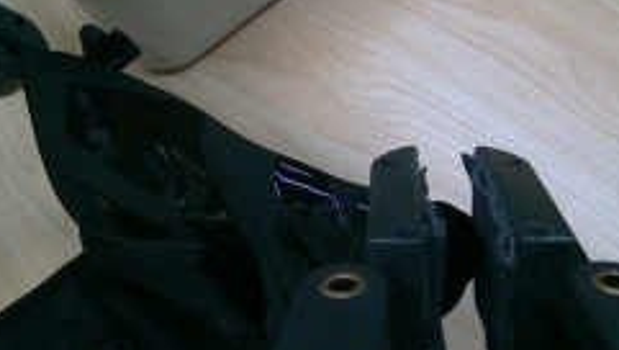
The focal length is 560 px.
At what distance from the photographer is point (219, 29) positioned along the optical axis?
30.8 centimetres

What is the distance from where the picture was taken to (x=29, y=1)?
38.3cm

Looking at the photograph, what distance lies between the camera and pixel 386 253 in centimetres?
7.6

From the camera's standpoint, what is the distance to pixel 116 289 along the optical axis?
24.9 cm

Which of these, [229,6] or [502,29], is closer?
[502,29]

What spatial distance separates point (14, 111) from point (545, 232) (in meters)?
0.330

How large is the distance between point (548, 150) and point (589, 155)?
18mm

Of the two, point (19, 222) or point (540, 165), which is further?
point (19, 222)

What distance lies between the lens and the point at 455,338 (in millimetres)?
211

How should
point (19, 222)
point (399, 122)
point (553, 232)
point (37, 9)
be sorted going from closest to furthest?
point (553, 232) < point (399, 122) < point (19, 222) < point (37, 9)

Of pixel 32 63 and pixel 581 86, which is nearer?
pixel 32 63

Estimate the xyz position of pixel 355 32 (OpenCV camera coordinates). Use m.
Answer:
(0.026, -0.077, 0.299)

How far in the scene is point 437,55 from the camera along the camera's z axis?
0.278m

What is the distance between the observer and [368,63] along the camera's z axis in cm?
28.7

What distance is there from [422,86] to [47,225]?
0.194 metres

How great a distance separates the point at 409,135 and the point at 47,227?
0.180 metres

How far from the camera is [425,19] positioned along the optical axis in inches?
11.45

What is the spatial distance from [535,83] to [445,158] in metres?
0.059

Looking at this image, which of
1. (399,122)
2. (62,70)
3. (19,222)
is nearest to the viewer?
(62,70)

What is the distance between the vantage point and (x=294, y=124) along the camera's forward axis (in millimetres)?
280

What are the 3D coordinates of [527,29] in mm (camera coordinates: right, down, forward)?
(112, -75, 270)

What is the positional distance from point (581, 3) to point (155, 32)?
0.218 m

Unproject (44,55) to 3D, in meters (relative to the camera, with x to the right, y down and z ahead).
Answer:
(-0.084, -0.039, 0.194)
